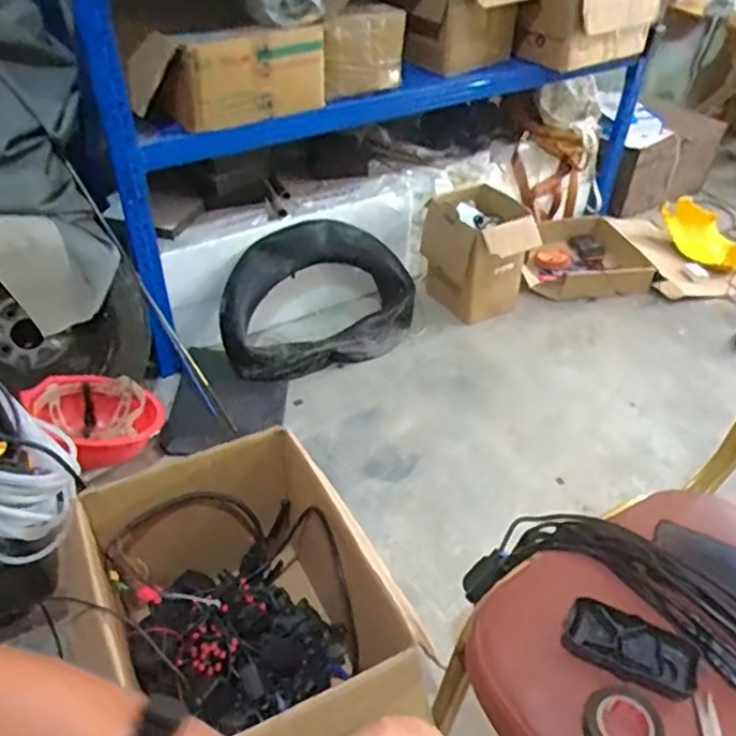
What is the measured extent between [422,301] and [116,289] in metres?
0.79

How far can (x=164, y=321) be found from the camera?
56.86 inches

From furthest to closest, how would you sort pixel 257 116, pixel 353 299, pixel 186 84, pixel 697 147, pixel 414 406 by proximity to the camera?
pixel 697 147 > pixel 353 299 > pixel 414 406 > pixel 257 116 > pixel 186 84

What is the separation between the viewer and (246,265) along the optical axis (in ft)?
4.95

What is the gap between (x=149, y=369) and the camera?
150.4 cm

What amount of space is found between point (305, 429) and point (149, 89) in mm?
713

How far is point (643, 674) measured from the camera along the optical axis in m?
0.57

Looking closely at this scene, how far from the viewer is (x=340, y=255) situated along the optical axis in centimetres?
161.2

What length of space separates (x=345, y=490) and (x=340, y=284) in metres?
0.60

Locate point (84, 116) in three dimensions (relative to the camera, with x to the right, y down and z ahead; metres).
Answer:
(-0.545, -0.483, 1.293)

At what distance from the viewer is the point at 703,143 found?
2.07 metres

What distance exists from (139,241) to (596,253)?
1277 mm

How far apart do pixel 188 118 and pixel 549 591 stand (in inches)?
43.10

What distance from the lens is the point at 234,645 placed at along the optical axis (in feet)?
2.87

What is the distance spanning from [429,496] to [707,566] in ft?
2.08

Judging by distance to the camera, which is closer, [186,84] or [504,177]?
[186,84]

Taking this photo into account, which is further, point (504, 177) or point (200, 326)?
point (504, 177)

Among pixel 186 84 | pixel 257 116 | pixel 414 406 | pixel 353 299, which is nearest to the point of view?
pixel 186 84

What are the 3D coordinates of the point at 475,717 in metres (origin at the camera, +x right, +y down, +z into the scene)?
(0.151, 0.492, 0.949)

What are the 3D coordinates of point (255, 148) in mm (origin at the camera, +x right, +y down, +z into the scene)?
(-230, -449, 1378)

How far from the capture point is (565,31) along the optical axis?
1531mm

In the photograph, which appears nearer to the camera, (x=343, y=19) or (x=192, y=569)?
(x=192, y=569)

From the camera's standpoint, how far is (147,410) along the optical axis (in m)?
1.23
